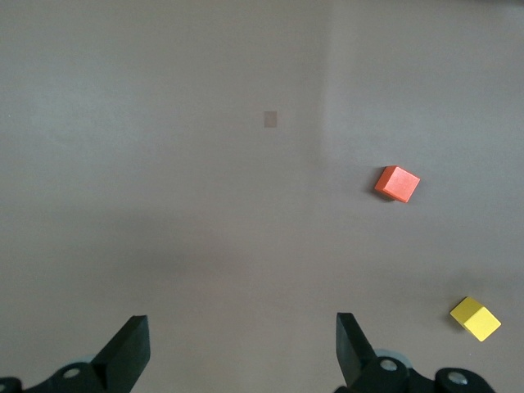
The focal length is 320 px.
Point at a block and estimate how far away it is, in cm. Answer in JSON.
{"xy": [476, 318], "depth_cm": 56.8}
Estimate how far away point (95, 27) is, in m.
0.569
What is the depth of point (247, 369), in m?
0.630
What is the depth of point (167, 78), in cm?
57.6
